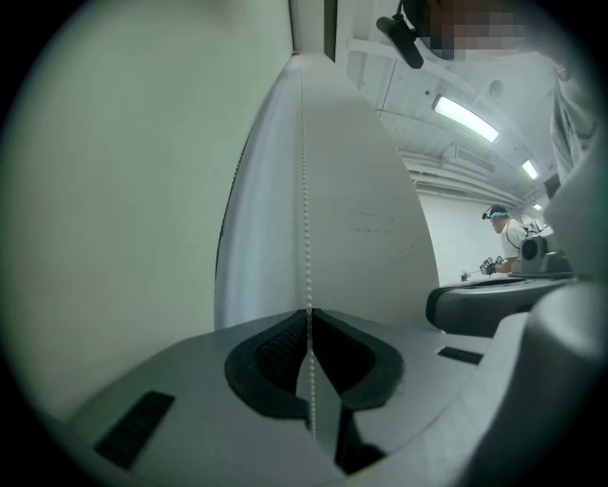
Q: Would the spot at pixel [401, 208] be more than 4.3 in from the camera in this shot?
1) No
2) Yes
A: 2
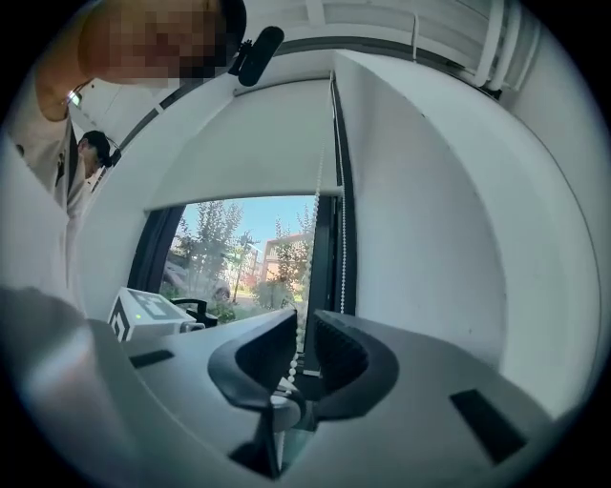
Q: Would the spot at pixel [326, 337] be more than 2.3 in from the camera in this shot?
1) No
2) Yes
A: 2
